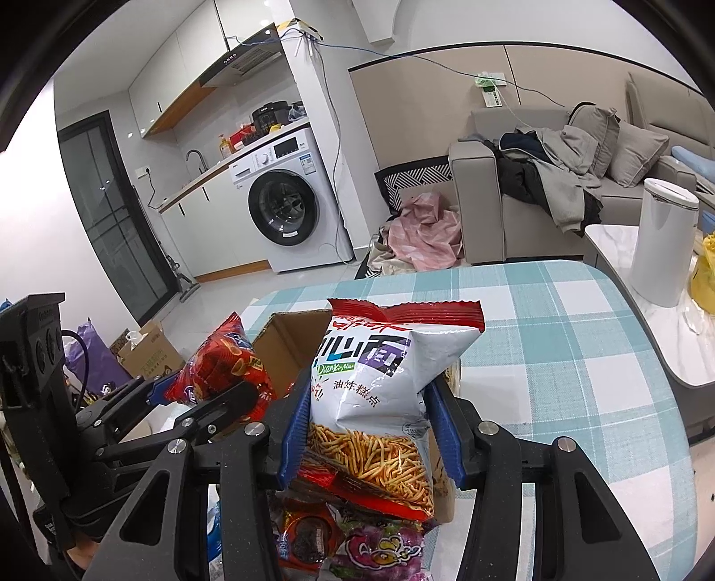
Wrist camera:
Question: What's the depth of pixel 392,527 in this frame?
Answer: 14.8 centimeters

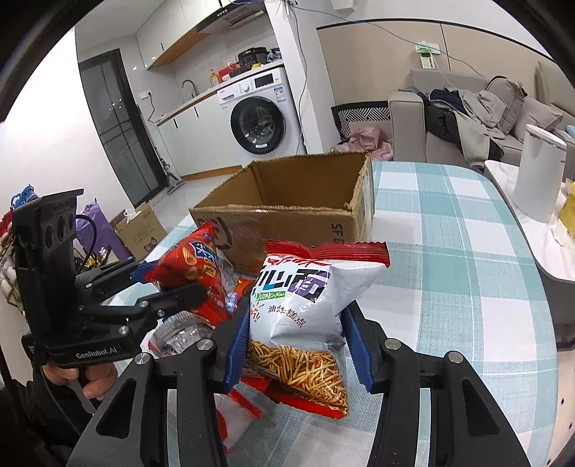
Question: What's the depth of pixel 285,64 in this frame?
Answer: 108.7 centimeters

